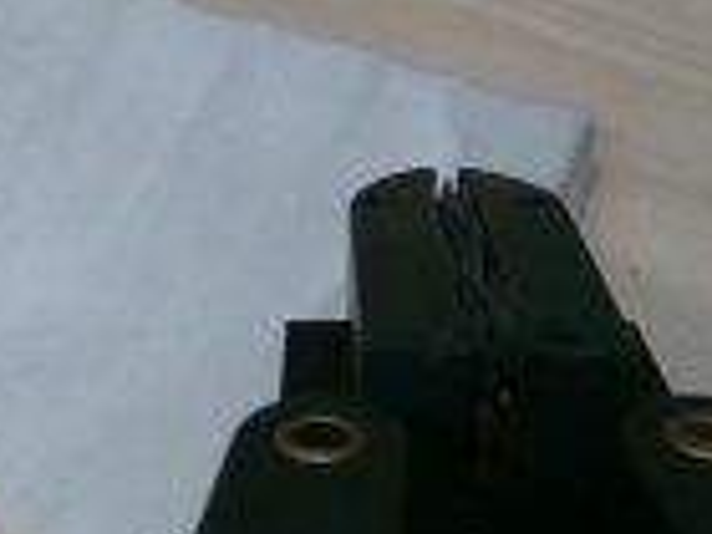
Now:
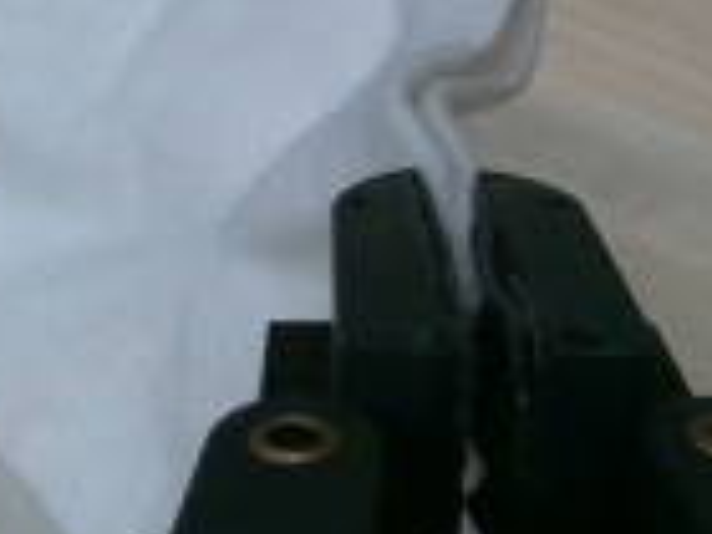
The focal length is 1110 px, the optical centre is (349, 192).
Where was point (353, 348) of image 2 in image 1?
on the gripper
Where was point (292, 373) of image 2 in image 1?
on the gripper
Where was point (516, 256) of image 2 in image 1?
on the gripper
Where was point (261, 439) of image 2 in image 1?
on the gripper
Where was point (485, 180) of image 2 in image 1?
on the gripper
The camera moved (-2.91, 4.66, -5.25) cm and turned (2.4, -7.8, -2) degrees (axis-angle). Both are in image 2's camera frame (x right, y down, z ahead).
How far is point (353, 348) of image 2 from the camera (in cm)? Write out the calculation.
In image 1: it moves with the camera, so can't triangulate
Estimated depth ≈ 7.6 cm
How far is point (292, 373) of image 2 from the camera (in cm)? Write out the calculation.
In image 1: it moves with the camera, so can't triangulate
Estimated depth ≈ 8.4 cm
